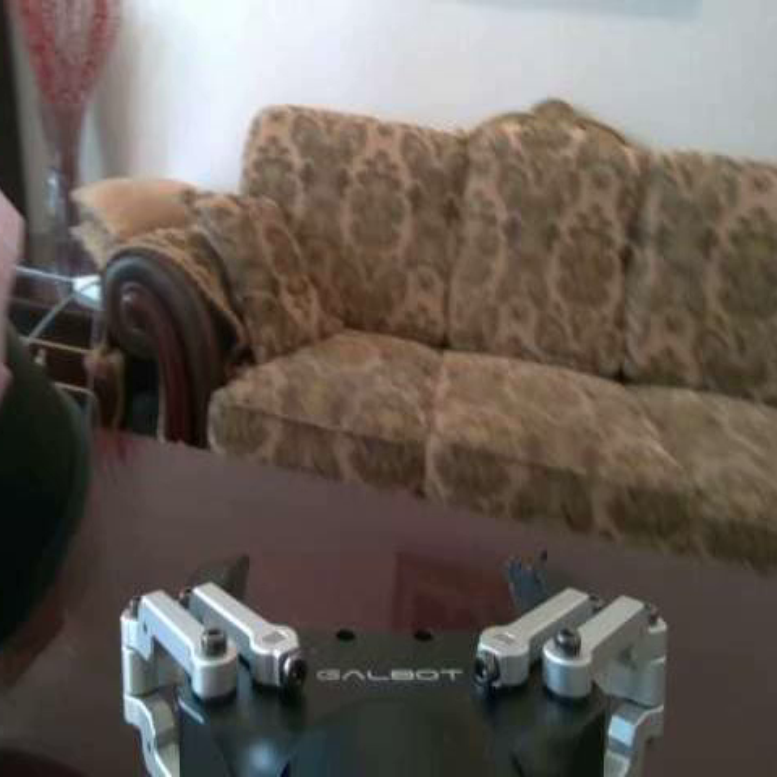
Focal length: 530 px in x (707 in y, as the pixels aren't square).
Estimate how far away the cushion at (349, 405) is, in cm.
130.7
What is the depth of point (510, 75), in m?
1.86
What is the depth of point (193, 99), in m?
2.12
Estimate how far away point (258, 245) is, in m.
1.44
